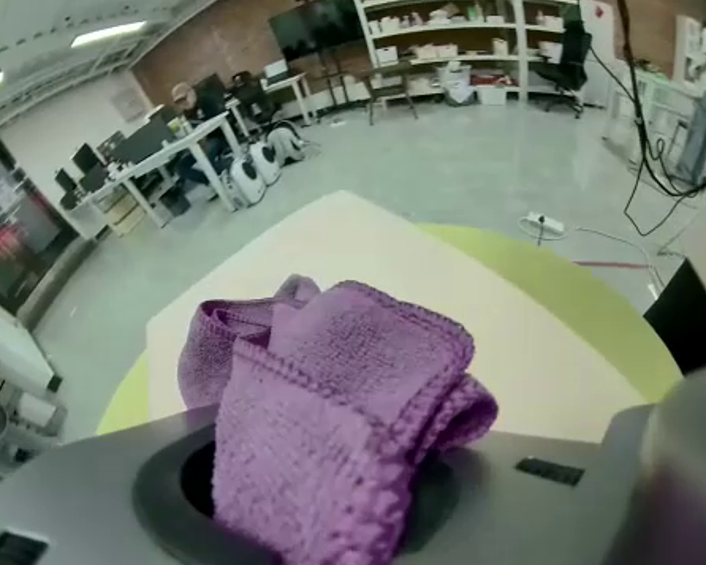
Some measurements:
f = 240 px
(1) Tell me how far it is between the spot at pixel 505,163 and the spot at pixel 110,306. Give it in m. Format: JSON
Solution: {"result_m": 3.50}
(2) i need the depth for the spot at pixel 117,141
Give it in m. Format: JSON
Solution: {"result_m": 1.47}
(3) From the camera, how far is the spot at pixel 100,204 (m)? Format: JSON
Solution: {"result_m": 1.96}
(4) Is the spot at pixel 375,163 less than 0.9 m away from where the picture was taken? Format: JSON
Solution: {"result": false}
(5) From the camera's point of view, is the spot at pixel 299,81 or the spot at pixel 505,163 farther away? Format: JSON
Solution: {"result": "spot at pixel 299,81"}
